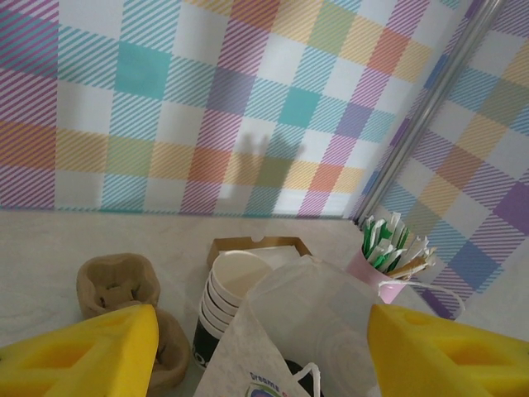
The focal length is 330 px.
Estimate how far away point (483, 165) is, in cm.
78.0
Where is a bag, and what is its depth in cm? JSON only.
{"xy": [306, 314], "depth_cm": 37.6}
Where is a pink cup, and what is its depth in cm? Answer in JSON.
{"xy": [359, 268], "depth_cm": 59.1}
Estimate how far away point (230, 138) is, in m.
0.73
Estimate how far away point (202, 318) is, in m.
0.42
